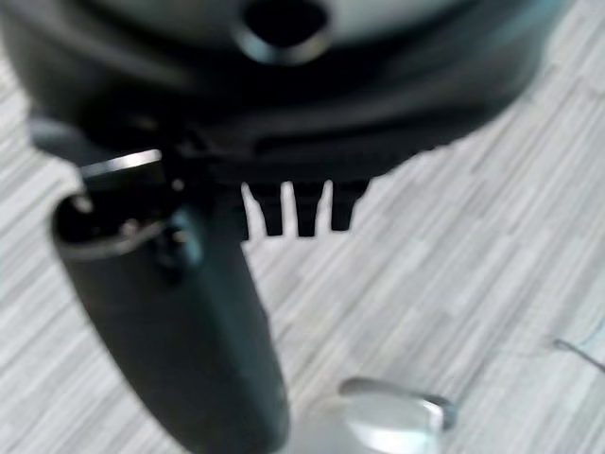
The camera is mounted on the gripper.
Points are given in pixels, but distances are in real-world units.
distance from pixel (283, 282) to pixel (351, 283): 0.159 metres.
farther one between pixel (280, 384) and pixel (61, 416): Pixel (61, 416).
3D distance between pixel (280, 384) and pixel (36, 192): 1.088 metres.
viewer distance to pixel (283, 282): 0.673 metres.
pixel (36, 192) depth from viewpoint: 0.838 metres.
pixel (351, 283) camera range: 0.657 metres.
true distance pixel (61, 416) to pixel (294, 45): 0.876 metres.
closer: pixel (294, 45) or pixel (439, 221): Pixel (294, 45).
